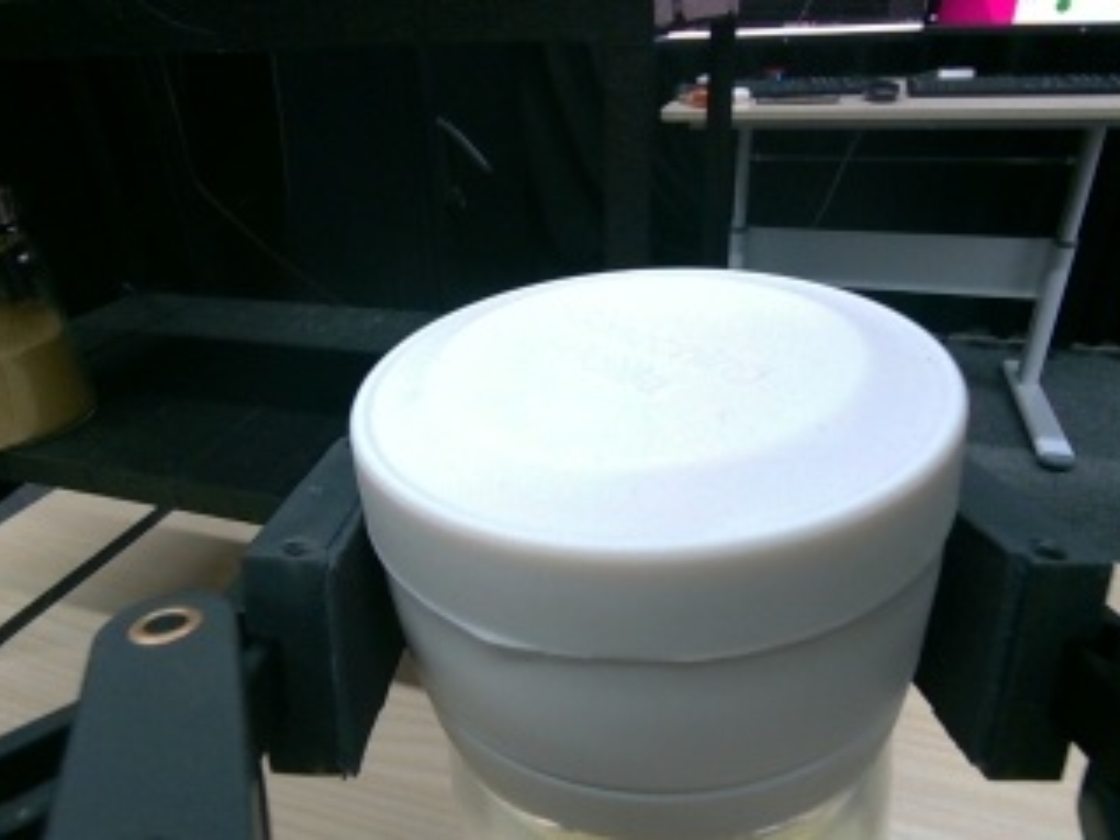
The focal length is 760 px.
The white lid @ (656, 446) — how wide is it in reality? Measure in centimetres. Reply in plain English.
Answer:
From the image, the width of the white lid @ (656, 446) is estimated at 5.1 centimetres.
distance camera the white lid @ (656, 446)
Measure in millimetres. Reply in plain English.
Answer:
From the lens, the white lid @ (656, 446) is about 65 millimetres away.
